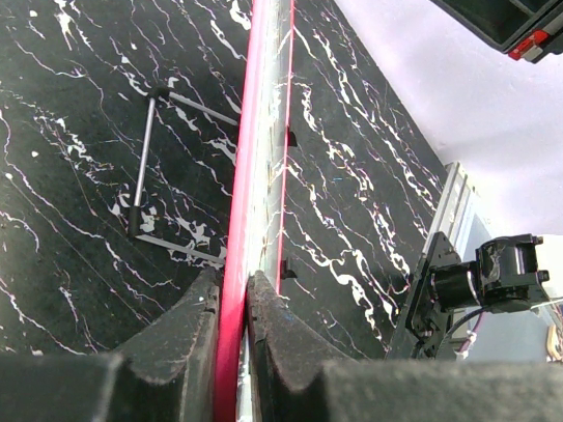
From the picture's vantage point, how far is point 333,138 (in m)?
0.601

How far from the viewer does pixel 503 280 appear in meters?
0.566

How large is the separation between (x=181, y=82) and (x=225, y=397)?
0.387 meters

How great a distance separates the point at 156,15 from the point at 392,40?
0.442 m

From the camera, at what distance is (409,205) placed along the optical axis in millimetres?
690

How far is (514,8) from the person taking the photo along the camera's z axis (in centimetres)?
25.7

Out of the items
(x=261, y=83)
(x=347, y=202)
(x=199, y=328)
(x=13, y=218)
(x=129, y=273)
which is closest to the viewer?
(x=199, y=328)

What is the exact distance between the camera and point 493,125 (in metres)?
0.781

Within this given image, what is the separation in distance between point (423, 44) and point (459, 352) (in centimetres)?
47.6

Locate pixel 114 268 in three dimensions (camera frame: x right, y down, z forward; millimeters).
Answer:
(-130, 44, 336)

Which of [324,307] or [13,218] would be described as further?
[324,307]

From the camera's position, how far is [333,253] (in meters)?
0.531

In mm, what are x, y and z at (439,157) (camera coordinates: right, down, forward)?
(283, -97, 844)

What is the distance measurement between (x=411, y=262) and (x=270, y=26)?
1.753 ft

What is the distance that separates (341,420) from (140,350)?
0.174 feet

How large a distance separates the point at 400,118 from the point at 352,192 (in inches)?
9.01

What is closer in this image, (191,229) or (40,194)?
(40,194)

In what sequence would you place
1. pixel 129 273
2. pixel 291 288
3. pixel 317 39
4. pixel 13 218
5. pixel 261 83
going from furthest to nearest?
pixel 317 39 → pixel 291 288 → pixel 129 273 → pixel 13 218 → pixel 261 83

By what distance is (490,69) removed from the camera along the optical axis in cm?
72.7

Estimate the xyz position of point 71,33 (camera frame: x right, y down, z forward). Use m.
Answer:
(-0.179, -0.151, 0.368)

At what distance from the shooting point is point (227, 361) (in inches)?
4.22

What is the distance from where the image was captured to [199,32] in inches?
18.86

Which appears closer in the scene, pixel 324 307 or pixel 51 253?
pixel 51 253
